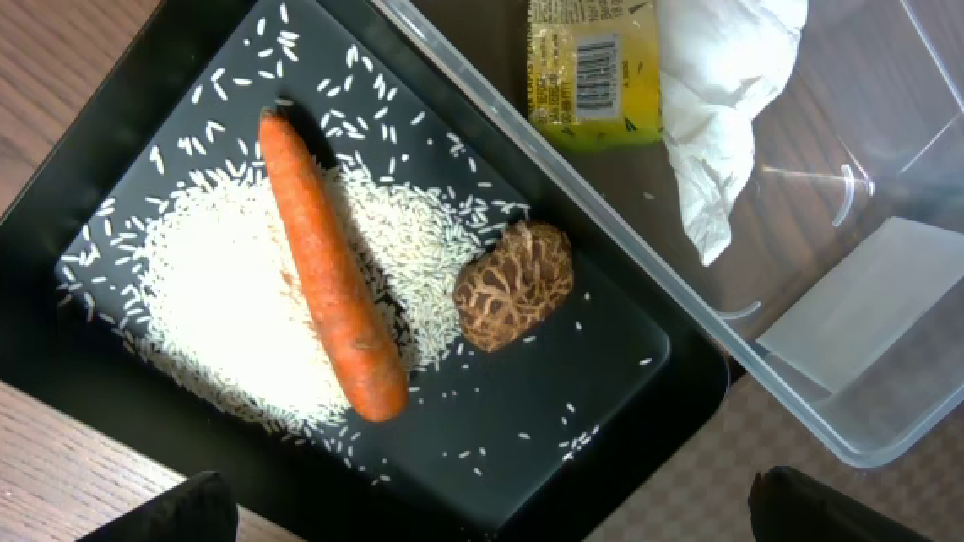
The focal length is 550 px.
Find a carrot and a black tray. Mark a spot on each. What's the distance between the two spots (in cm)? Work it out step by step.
Carrot: pixel (362, 352), depth: about 23.0 cm
Black tray: pixel (460, 534), depth: about 30.9 cm
Gap across the image: about 11.6 cm
Depth gap = 30.9 - 23.0 = 7.9 cm
Straight-line distance = sqrt(gap across the image^2 + depth gap^2) = sqrt(11.6^2 + 7.9^2) = 14.0 cm
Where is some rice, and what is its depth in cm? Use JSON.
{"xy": [230, 340], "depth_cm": 24.7}
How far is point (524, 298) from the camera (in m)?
0.240
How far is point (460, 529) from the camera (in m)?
0.308
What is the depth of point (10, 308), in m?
0.212
